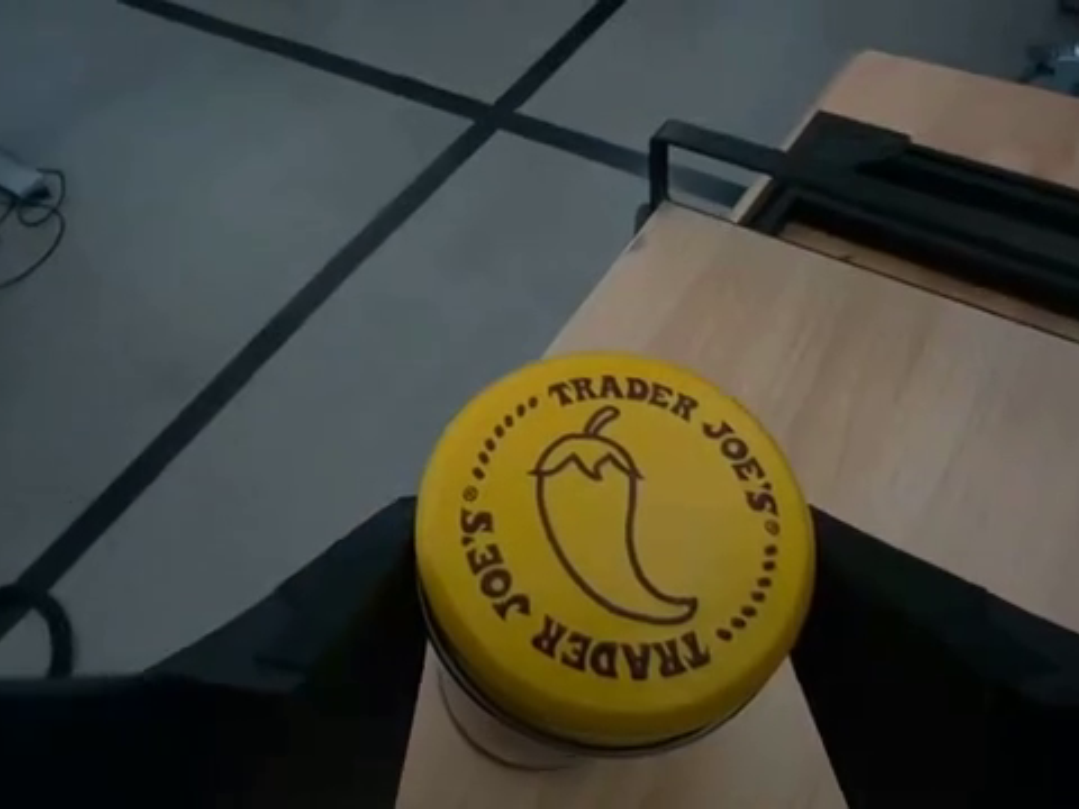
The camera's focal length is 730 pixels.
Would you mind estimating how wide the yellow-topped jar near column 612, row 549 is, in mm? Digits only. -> 44
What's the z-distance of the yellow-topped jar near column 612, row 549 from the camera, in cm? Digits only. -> 7.8
